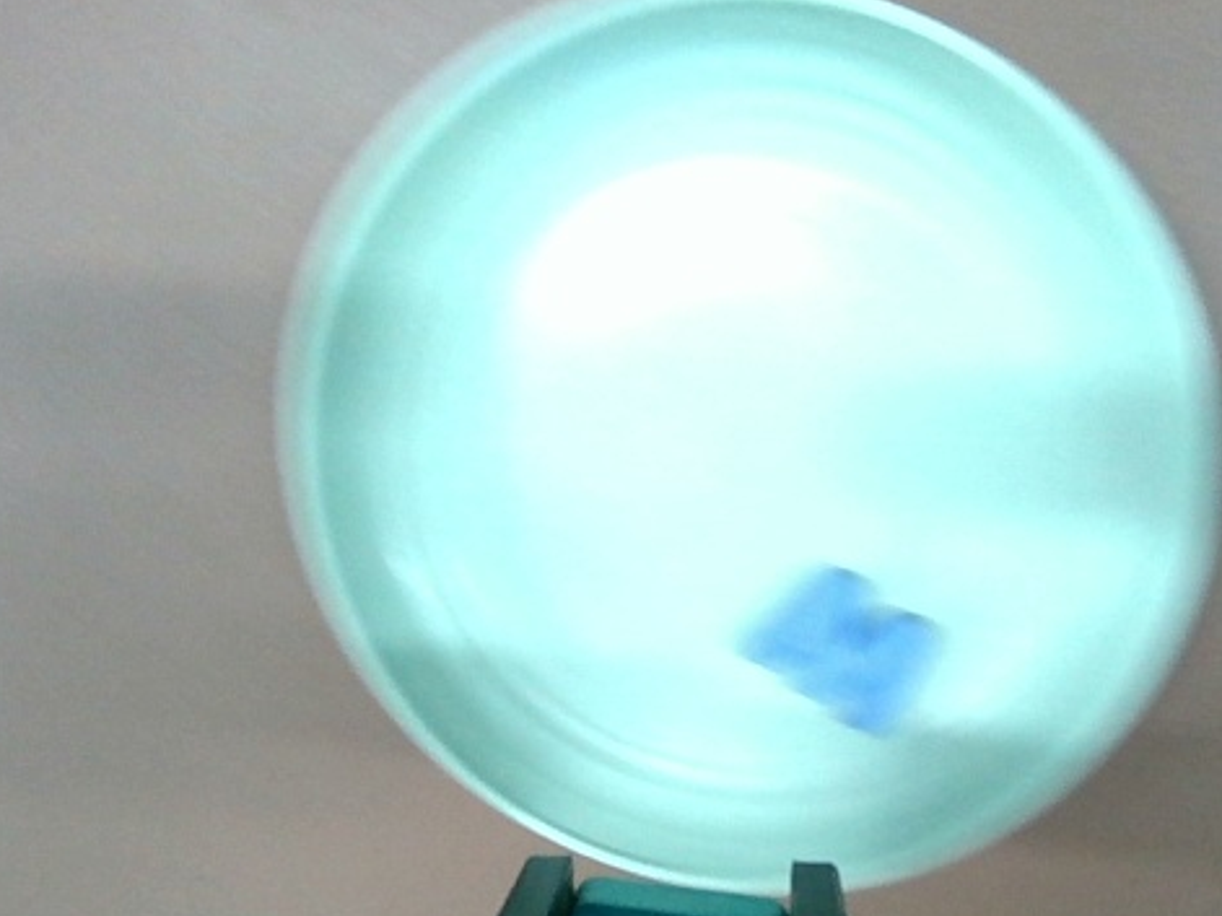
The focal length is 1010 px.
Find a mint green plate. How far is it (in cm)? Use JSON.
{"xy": [753, 413], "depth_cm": 23.4}
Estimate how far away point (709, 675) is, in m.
0.25
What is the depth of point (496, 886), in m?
0.29
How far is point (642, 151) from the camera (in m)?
0.22
